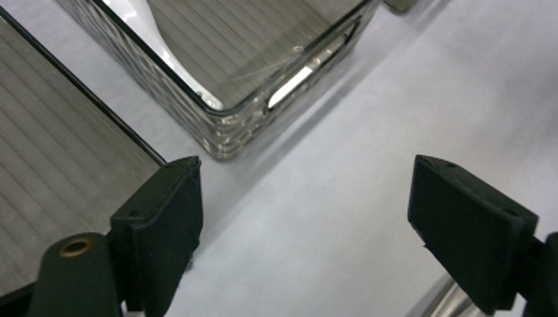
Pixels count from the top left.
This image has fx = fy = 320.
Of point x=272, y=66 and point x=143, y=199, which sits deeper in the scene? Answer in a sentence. Of point x=272, y=66 and point x=143, y=199, the more remote from the camera is point x=272, y=66.
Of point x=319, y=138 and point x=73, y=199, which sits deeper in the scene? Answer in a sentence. Of point x=319, y=138 and point x=73, y=199, the more remote from the camera is point x=319, y=138.
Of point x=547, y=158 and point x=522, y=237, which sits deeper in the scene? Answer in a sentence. Of point x=547, y=158 and point x=522, y=237, the more remote from the camera is point x=547, y=158.
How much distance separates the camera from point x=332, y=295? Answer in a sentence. Along the camera's viewing axis, point x=332, y=295 is 19.7 cm out.
